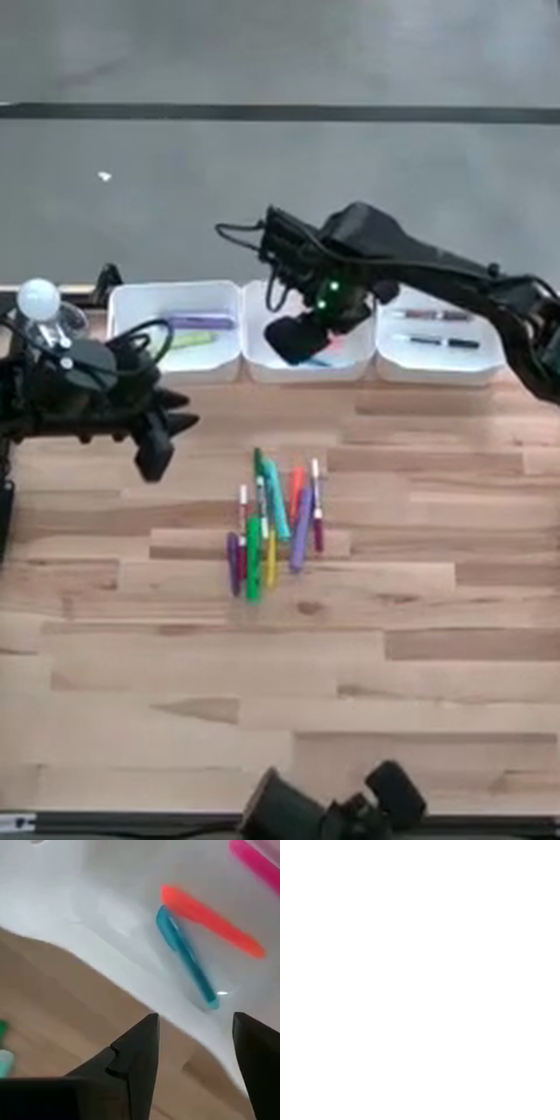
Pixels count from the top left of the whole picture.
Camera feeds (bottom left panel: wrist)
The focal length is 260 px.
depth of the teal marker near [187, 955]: 7.4 inches.
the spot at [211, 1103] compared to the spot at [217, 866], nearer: The spot at [217, 866].
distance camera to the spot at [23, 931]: 5.3 inches.
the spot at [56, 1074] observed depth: 9.5 inches.
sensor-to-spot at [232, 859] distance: 6.9 inches.
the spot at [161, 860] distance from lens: 7.2 inches.
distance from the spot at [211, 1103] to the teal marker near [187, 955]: 5.6 inches.
